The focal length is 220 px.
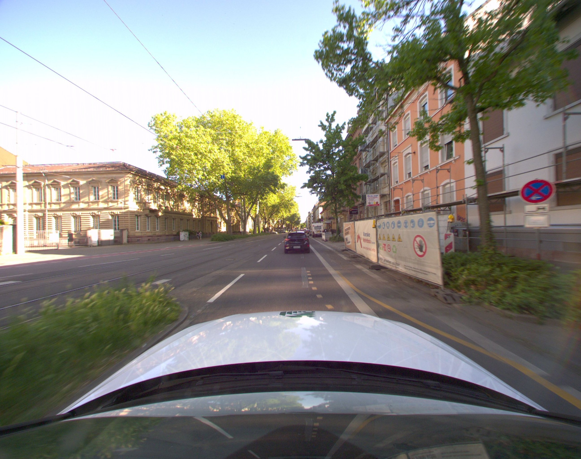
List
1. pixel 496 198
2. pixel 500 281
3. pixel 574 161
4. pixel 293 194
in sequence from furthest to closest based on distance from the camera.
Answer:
pixel 293 194 → pixel 496 198 → pixel 574 161 → pixel 500 281

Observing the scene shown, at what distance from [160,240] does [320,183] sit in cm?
2924

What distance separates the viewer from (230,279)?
22.8 ft

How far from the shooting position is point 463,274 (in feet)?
16.1

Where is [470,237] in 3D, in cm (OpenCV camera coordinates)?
(901, 47, 1115)

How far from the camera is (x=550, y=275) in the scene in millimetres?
3876

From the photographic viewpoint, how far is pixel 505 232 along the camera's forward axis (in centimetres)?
881

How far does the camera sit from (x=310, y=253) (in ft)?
46.5

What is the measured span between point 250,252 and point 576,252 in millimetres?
14885

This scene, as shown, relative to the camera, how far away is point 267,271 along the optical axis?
8.27 meters

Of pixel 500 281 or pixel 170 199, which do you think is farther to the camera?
pixel 170 199

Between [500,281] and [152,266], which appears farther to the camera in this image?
[152,266]

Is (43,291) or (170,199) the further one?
(170,199)

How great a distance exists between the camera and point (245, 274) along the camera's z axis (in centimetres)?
766

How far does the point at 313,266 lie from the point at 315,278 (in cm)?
234

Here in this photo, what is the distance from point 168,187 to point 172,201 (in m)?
2.73

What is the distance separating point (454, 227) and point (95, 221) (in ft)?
136

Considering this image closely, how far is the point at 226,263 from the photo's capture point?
10.3m

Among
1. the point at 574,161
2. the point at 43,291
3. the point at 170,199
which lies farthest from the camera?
the point at 170,199

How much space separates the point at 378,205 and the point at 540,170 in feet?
42.1

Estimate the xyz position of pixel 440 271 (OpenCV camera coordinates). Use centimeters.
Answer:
(344, 102, 514)

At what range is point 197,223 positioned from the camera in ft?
164

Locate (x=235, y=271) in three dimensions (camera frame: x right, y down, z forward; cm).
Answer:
(-227, 165, 834)
